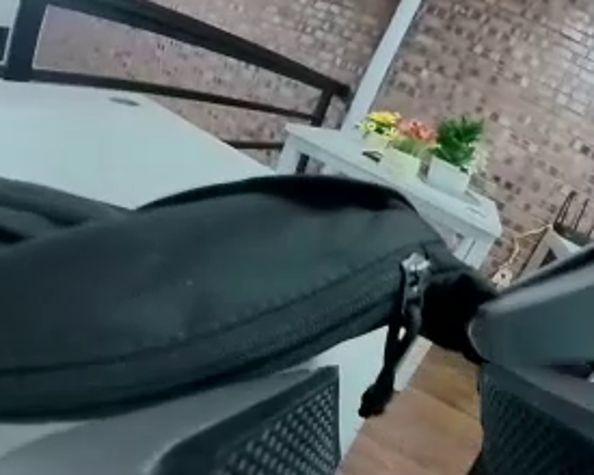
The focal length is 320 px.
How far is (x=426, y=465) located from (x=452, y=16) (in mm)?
2104

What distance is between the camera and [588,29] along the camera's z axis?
40.08 inches

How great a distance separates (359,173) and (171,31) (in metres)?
0.720

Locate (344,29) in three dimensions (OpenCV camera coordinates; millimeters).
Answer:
(219, -1274, 1783)

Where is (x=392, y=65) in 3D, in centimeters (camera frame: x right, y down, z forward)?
(49.1, -98.6, 166.0)

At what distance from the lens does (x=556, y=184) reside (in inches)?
51.37

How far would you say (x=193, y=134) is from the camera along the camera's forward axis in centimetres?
64.1

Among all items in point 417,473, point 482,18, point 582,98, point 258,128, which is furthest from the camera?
point 258,128

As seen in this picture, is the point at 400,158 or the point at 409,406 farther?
the point at 409,406

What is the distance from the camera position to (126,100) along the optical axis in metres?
0.695

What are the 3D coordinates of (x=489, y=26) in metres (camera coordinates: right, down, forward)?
(0.946, -1.146, 1.316)

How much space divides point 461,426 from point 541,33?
1947mm

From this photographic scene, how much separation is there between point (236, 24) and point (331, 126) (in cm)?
115.1

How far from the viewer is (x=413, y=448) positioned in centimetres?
97.2

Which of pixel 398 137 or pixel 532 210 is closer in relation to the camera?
pixel 398 137

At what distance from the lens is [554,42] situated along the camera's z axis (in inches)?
45.00

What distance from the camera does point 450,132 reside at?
0.925 meters

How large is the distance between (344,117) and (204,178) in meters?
1.590

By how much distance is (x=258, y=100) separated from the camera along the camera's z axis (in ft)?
7.315

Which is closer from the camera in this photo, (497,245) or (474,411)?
(474,411)

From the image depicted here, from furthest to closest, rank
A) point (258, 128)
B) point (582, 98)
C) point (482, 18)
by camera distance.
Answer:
point (258, 128) > point (482, 18) > point (582, 98)

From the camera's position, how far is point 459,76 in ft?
4.822

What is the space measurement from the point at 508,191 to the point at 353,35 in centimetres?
131.8
